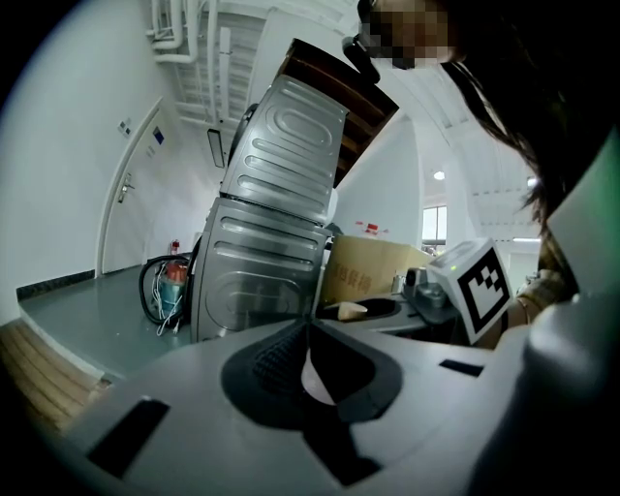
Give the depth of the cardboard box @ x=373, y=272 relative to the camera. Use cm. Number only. 65.1
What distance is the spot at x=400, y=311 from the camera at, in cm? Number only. 11.9
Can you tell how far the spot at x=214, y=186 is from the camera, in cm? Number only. 373.6
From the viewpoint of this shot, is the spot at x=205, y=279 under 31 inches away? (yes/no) Yes.
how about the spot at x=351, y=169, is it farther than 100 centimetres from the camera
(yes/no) Yes.
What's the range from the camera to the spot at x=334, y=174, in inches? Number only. 26.7
